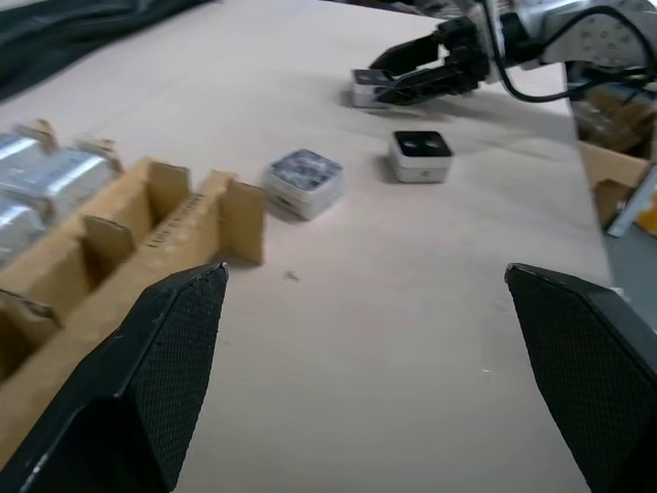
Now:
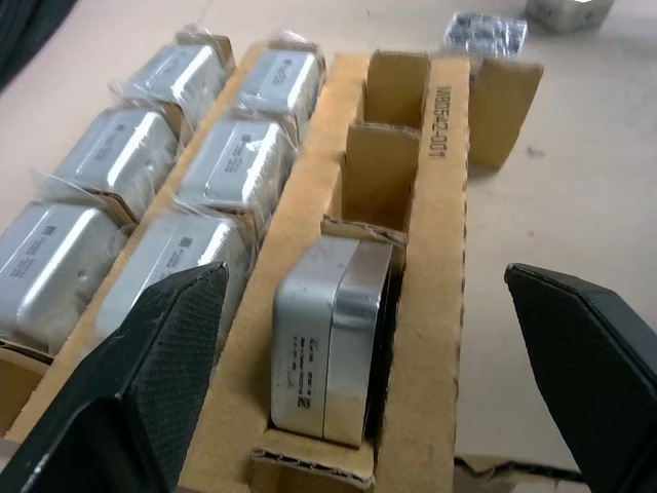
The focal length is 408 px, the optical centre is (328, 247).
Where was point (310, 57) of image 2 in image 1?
[94, 158]
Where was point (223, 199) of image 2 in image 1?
out of view
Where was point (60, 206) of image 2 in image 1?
out of view
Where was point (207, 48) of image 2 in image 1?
[29, 140]
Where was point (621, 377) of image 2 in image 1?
on the gripper
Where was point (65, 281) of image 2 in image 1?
out of view
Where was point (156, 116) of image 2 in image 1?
out of view
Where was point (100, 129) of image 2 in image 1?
out of view
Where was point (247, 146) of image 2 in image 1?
out of view
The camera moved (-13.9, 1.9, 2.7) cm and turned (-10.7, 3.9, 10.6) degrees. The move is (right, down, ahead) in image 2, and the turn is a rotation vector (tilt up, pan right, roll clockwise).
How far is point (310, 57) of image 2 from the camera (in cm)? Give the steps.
In image 1: (94, 158)
Lens distortion: small
With the camera's turn undone = (94, 158) rotated by (10.7, -3.9, -10.6) degrees = (21, 121)
Parallax in x = 21 - 310 = -289 px
Pixels from centre = 21 - 328 = -307 px
Depth = (focal length · move right - pixels from centre · move ahead) / parallax = (408 · (-13.9) - (-307) · 2.7) / (-289) = (-5671.2 - (-828.9)) / (-289) = -4842.3 / (-289) = 16.8 cm
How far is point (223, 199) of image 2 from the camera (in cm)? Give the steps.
In image 1: out of view, so can't triangulate
Depth ≈ 11.3 cm
